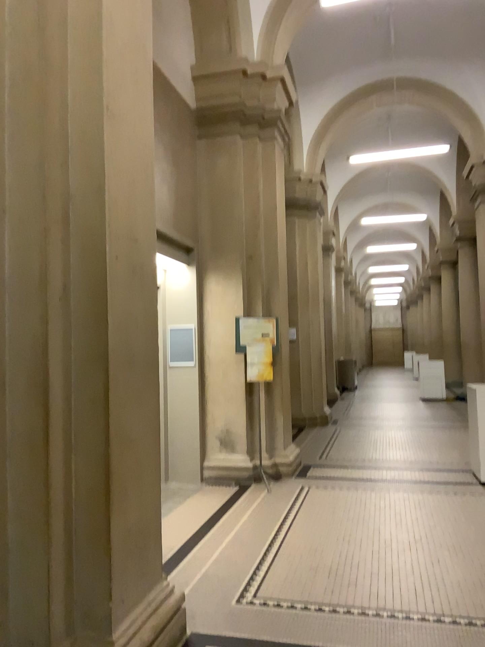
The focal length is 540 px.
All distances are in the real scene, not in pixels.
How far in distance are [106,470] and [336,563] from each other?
6.61 ft

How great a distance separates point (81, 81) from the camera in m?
2.40

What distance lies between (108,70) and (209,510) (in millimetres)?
3677

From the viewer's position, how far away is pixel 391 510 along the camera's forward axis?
465 cm

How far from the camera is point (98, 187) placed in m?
2.38

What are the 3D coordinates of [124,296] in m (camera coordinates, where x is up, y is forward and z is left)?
(0.12, 2.51, 0.56)

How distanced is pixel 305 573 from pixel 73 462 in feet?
6.21

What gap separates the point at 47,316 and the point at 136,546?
3.73 feet

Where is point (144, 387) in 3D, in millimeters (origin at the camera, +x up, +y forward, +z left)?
(-316, 2619, 483)

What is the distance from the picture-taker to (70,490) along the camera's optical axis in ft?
7.59

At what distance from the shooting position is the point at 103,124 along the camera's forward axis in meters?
2.41

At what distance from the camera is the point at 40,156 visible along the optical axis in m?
2.25

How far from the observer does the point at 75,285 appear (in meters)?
2.35

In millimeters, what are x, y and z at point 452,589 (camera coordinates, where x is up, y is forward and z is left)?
(-1574, 3180, -1230)

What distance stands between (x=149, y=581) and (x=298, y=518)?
2210mm

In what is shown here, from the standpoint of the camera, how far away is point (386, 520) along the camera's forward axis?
4398mm

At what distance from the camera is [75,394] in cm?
234

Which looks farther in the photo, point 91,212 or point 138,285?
point 138,285

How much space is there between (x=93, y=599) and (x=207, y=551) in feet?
5.48
